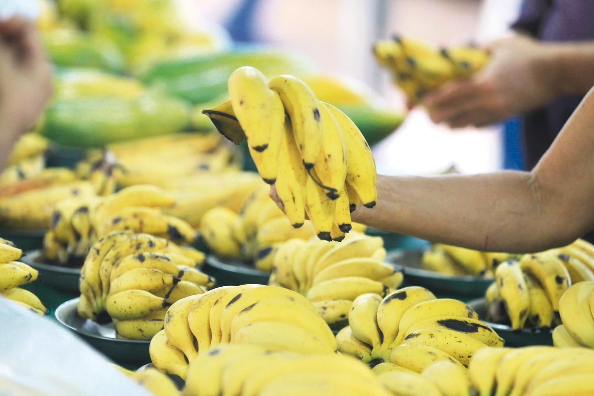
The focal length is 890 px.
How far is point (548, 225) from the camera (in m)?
1.151
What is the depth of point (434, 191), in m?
1.130
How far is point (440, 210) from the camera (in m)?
1.130
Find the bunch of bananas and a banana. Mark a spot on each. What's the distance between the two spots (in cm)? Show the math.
Bunch of bananas: at (239, 325), depth ~ 93.0 cm
Banana: at (283, 316), depth ~ 93.5 cm
Offset in the image plane ~ 4.7 cm
Depth offset = 93.5 - 93.0 = 0.5 cm
Distance = sqrt(offset in the image plane**2 + depth offset**2) = sqrt(4.7**2 + 0.5**2) = 4.7 cm
